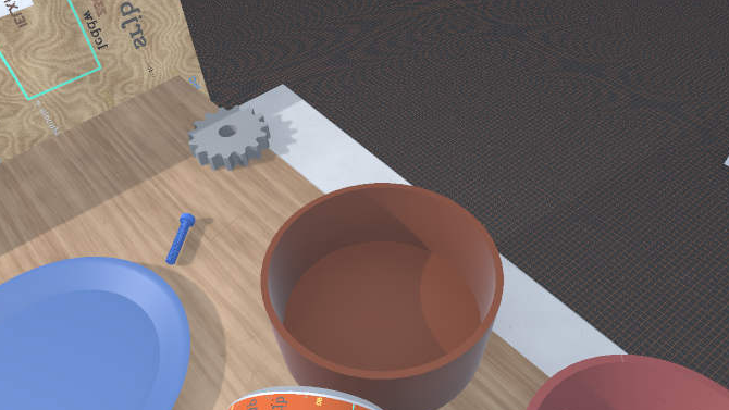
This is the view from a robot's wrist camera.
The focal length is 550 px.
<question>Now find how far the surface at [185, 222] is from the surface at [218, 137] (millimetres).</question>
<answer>76</answer>
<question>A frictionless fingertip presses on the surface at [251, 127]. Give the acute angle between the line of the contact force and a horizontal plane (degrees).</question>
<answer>90</answer>
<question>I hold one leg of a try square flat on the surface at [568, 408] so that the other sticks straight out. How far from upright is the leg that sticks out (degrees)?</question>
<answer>54</answer>
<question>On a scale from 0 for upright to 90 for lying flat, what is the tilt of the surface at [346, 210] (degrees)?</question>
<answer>1</answer>
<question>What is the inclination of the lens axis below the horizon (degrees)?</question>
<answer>47</answer>
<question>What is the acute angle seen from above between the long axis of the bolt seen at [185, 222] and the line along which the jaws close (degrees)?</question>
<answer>79</answer>
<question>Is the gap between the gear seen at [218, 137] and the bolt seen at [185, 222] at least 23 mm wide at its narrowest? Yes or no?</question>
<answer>Yes</answer>
